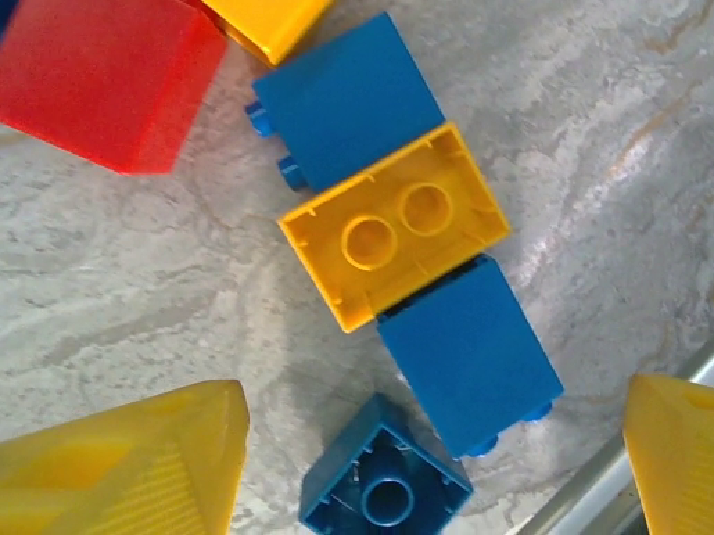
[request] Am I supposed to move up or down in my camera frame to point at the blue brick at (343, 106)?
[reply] up
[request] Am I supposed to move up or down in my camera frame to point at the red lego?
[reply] up
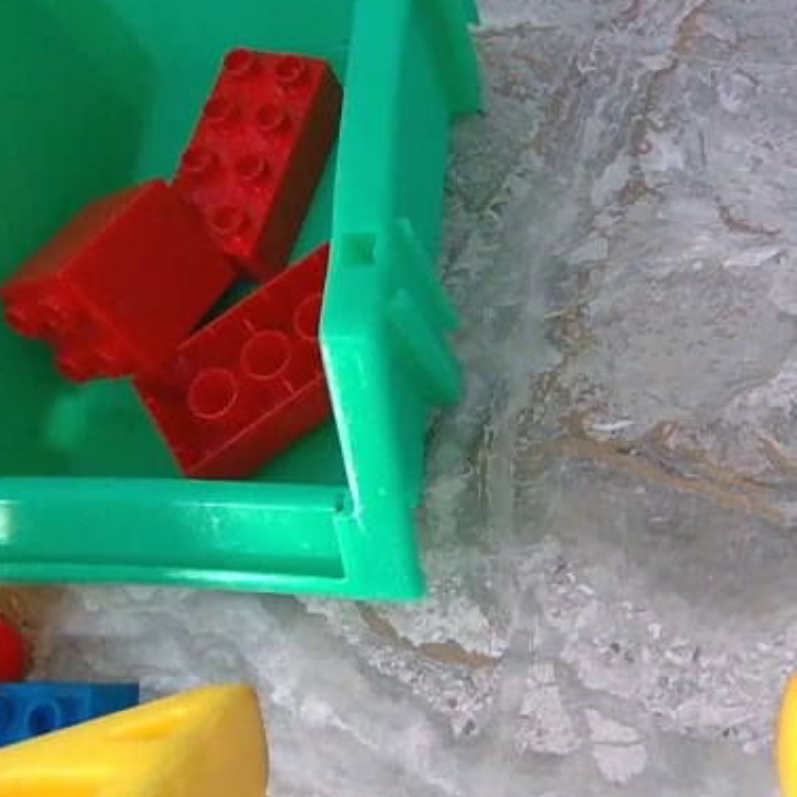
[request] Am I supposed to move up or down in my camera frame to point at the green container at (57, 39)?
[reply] up
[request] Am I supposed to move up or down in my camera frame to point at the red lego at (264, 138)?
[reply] up
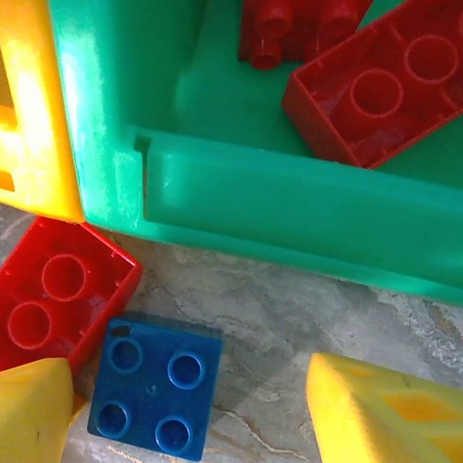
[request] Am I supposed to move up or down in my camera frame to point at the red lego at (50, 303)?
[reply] up
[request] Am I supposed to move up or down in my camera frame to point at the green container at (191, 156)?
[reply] up
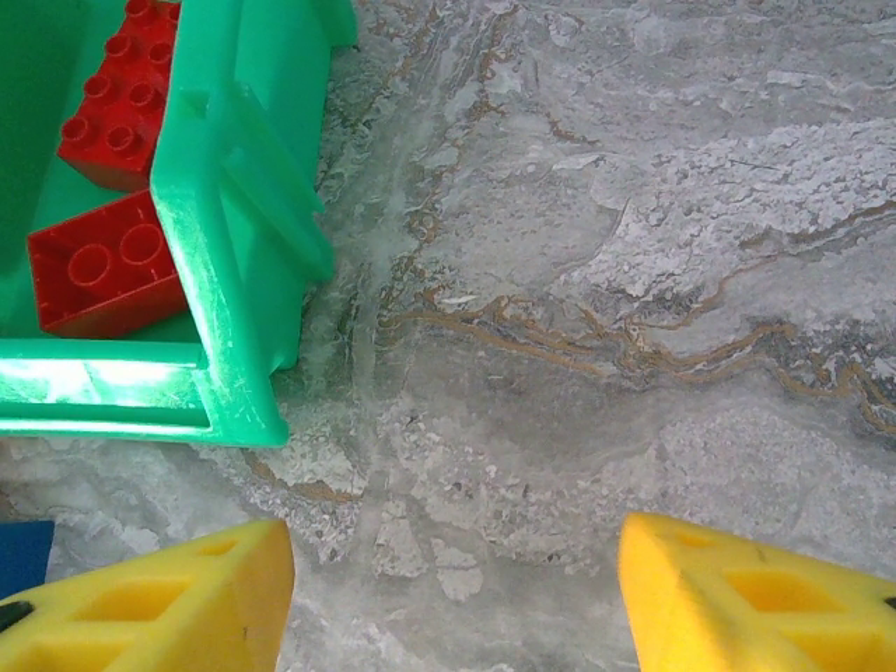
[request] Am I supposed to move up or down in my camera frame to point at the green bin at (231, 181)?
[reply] up
